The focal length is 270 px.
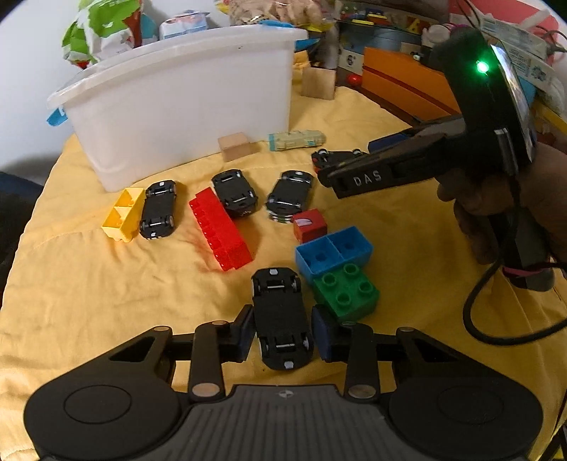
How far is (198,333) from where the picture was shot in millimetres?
91

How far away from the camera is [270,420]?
5.1 cm

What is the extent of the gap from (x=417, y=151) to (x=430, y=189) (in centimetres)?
13.2

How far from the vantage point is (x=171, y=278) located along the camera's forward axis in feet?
0.60

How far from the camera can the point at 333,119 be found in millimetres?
333

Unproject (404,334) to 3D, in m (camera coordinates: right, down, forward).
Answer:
(0.045, 0.031, 0.088)

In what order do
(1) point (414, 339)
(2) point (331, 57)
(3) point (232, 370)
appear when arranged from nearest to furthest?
(1) point (414, 339), (3) point (232, 370), (2) point (331, 57)

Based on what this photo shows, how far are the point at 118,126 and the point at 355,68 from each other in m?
0.66

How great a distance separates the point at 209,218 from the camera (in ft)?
0.62

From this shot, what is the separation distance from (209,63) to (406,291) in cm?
26.1

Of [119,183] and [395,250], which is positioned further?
[119,183]

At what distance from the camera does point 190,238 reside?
0.673 feet

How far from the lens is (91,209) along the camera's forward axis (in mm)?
233

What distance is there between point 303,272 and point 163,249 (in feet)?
0.38

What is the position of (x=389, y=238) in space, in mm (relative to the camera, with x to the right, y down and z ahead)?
(86, -11, 204)

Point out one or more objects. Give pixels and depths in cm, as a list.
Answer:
- red brick (220, 229): 18.3 cm
- white plastic bin (184, 103): 22.0 cm

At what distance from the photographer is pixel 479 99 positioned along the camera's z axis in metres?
0.09

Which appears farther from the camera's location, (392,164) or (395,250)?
(395,250)
